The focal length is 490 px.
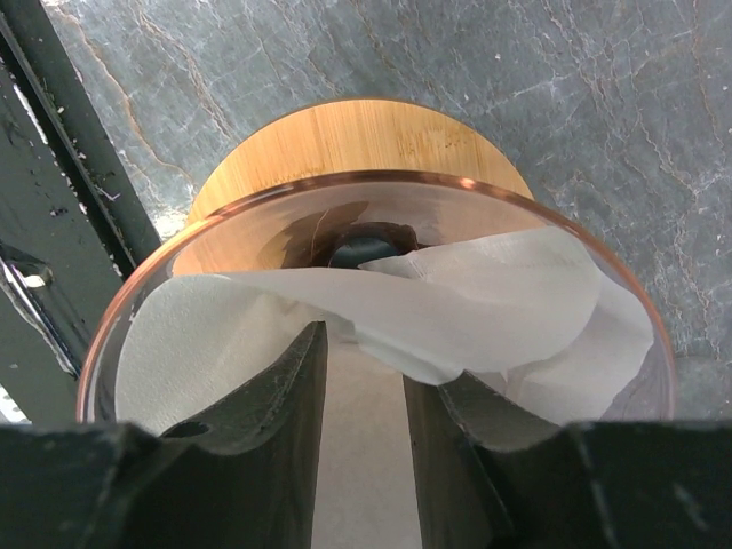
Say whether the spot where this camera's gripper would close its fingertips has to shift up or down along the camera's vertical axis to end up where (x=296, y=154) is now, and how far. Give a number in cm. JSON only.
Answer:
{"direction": "up", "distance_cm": 5.2}

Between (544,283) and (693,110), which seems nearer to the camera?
(544,283)

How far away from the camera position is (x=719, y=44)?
268 millimetres

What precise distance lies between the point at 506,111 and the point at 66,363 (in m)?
0.323

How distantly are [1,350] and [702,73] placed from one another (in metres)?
0.462

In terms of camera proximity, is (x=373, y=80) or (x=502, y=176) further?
(x=373, y=80)

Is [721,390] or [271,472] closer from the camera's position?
[271,472]

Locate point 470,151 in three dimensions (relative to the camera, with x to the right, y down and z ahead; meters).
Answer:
(0.031, -0.036, 0.143)

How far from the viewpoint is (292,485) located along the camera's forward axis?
0.254 ft

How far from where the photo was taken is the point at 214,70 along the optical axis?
263mm

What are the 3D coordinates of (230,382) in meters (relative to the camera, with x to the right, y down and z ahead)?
(-0.037, 0.030, 0.135)

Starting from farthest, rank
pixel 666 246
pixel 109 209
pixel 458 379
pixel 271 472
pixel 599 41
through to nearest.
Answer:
pixel 666 246, pixel 109 209, pixel 599 41, pixel 458 379, pixel 271 472

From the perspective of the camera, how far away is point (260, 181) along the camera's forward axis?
0.143m

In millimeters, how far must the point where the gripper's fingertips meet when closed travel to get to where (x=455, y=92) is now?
179

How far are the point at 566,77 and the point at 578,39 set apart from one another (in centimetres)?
1.9

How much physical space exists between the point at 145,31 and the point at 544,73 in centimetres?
21.4

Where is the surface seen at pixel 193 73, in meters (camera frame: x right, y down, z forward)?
(-0.092, -0.107, 0.263)

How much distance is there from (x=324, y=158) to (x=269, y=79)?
0.488 ft

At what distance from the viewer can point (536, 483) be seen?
4.1cm

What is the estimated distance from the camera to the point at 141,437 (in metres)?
0.036

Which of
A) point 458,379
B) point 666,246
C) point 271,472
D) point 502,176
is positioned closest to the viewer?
point 271,472

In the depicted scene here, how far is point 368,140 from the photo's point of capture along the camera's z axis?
0.460 feet

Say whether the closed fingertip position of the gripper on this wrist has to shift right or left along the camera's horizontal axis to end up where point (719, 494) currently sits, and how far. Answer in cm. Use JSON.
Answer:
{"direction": "right", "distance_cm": 2.3}

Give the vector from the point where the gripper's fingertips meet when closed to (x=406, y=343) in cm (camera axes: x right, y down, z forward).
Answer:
(1.0, -0.1, -3.0)

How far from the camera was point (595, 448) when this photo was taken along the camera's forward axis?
33 mm

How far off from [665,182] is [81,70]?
13.42 inches

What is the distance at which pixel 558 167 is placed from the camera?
0.963ft
